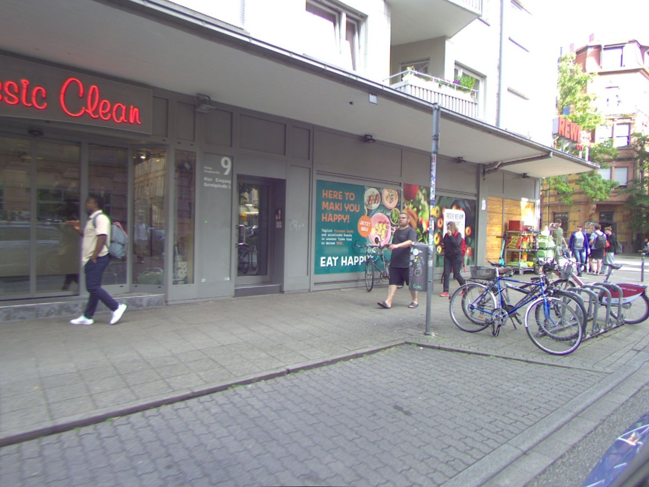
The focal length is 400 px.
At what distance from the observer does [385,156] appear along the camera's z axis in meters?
9.76

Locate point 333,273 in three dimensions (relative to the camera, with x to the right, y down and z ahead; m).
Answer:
(0.19, 0.63, 8.84)

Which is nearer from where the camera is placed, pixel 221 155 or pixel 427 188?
pixel 221 155

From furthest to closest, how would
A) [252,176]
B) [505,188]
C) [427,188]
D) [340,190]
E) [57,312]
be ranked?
[505,188] > [427,188] > [340,190] > [252,176] > [57,312]

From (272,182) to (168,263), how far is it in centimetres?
280

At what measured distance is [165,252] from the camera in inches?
256

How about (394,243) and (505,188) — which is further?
(505,188)

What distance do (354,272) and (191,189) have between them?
416 centimetres

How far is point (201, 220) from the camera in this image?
269 inches

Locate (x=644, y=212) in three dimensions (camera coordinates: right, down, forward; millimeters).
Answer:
(26260, -2499, 34176)

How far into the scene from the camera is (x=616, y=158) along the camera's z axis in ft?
118

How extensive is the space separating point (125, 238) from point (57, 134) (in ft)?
6.70

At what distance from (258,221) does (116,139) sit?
3.58 metres

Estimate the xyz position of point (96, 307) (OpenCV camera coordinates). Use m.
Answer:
(-3.04, 0.81, 5.24)

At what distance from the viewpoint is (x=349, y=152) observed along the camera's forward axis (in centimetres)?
904

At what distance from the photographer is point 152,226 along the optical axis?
728cm

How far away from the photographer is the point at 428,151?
35.5 feet

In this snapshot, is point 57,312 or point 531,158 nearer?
point 57,312

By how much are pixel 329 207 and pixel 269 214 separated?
1.32m

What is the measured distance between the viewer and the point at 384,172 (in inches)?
385

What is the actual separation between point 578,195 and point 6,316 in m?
43.7

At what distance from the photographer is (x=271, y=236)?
8.37 metres

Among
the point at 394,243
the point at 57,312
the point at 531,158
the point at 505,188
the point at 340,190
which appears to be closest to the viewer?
the point at 57,312
